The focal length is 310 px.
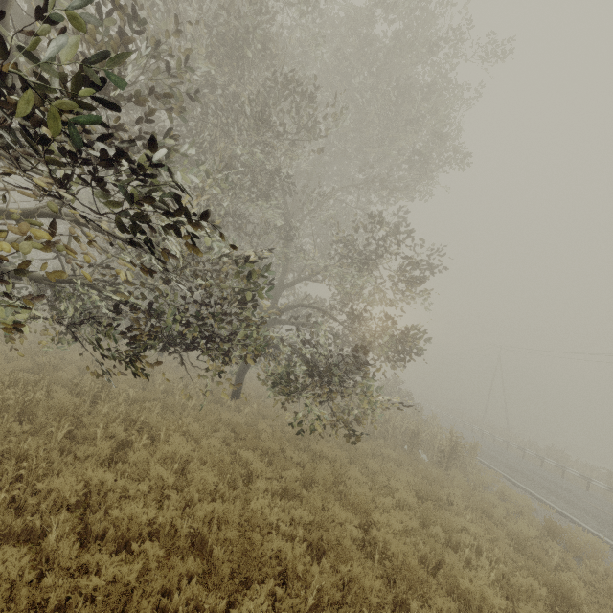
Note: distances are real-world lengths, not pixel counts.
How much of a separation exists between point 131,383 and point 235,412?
3802 mm

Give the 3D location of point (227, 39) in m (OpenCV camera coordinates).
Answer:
(-1.87, -6.32, 7.27)

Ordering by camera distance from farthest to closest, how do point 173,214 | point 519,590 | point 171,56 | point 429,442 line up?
point 429,442, point 519,590, point 171,56, point 173,214

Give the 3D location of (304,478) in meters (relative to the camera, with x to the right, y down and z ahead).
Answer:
(-0.06, 4.41, 7.86)

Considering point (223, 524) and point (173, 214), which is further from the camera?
point (223, 524)

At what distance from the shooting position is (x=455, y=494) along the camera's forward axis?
10242 mm

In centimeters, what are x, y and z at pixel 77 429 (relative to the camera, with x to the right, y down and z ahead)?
(-536, 287, 716)

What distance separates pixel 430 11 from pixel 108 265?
14625 millimetres

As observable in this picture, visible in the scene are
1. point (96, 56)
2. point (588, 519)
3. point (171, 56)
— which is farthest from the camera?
point (588, 519)

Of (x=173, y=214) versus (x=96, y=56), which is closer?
(x=96, y=56)

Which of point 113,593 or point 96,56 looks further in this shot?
point 113,593

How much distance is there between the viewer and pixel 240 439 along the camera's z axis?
31.3 feet

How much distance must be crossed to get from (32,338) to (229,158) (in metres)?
12.0

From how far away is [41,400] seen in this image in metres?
6.76

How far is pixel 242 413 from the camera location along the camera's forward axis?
12.0 m

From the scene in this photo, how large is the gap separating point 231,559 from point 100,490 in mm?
2610

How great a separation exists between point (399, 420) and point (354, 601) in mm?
12905

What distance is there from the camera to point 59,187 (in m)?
2.65

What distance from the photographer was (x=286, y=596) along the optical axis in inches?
166

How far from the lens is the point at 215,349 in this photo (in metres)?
7.25

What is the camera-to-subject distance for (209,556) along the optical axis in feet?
15.1

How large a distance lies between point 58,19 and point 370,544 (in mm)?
8295

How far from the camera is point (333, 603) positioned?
4.32 meters
